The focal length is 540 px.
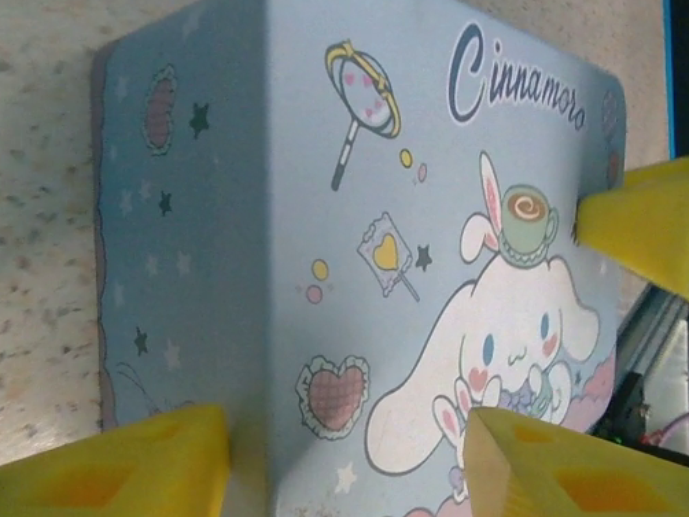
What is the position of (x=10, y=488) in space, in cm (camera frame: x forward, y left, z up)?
(6.4, 4.0, -2.7)

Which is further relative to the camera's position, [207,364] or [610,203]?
[610,203]

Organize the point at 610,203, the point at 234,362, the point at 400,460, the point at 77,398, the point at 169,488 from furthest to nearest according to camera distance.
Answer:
1. the point at 610,203
2. the point at 77,398
3. the point at 400,460
4. the point at 234,362
5. the point at 169,488

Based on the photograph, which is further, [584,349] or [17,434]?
[584,349]

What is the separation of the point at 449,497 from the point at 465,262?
2.23 inches

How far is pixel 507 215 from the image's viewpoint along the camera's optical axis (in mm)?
138

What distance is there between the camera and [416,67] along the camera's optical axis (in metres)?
0.106

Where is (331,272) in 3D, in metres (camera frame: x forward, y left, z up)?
(0.093, 0.002, -0.002)

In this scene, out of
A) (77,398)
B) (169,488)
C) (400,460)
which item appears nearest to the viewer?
(169,488)

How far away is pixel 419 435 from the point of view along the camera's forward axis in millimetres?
118

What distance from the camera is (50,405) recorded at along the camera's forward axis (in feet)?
0.433

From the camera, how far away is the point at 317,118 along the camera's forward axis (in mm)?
87

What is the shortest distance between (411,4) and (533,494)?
87 mm

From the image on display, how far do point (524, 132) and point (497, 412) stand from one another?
8.4 cm

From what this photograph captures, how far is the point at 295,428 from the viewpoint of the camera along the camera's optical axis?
0.090m

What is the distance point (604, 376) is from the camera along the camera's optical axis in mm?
205

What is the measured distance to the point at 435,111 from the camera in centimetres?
11.2

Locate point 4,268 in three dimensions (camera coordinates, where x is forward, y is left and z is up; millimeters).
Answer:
(121, 78, -2)

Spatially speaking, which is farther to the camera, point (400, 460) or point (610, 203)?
point (610, 203)

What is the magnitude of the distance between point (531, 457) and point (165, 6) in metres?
0.140

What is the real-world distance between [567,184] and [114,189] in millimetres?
130

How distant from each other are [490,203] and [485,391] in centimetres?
4.8

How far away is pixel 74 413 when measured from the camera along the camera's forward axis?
0.447ft
